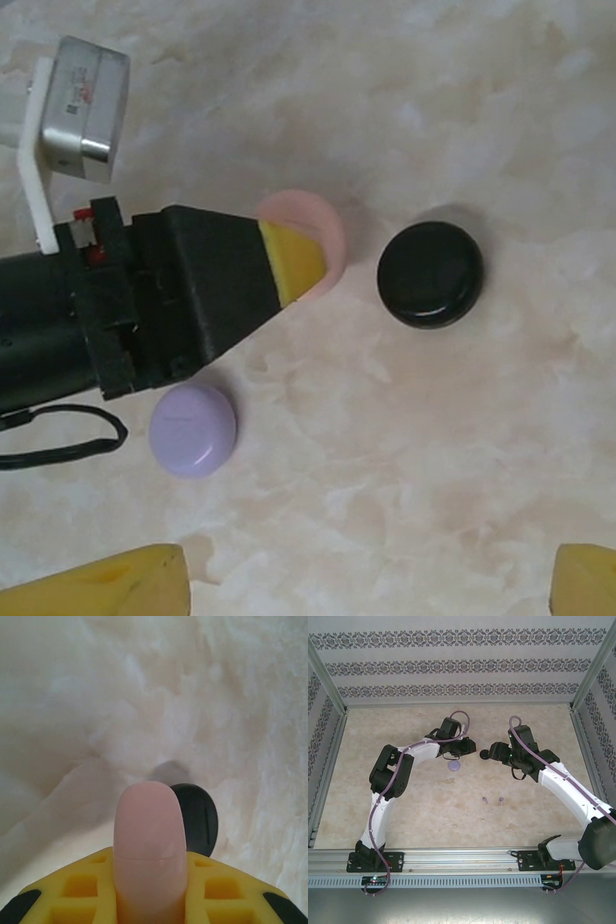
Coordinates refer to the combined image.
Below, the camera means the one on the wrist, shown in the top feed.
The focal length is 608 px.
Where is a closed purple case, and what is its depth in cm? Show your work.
Position in the image: (194, 428)
Endpoints: (152, 450), (234, 409)
Span in the image = √((234 − 152)² + (450 − 409)²) = 92 px
True span ≈ 4.9 cm
Distance from the camera = focal length × true span ÷ span in the image = 608 × 4.9 ÷ 92 = 32.4 cm
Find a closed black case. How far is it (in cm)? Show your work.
Position in the image: (430, 273)
Endpoints: (378, 274), (484, 274)
Span in the image = 484 − 378 = 106 px
True span ≈ 4.8 cm
Distance from the camera = focal length × true span ÷ span in the image = 608 × 4.8 ÷ 106 = 27.5 cm
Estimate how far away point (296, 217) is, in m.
0.296
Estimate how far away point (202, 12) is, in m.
0.383
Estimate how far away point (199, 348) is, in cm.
21.2
